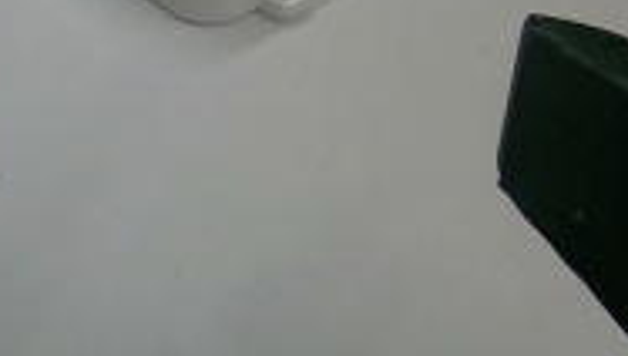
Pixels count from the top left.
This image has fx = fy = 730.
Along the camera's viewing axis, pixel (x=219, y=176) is 198 millimeters out.
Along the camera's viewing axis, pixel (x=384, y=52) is 249 millimeters out.
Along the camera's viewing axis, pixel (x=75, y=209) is 181 millimeters out.
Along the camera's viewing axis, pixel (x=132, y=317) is 165 millimeters out.
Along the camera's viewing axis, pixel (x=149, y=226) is 183 millimeters out.
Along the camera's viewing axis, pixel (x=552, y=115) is 102 millimeters out.
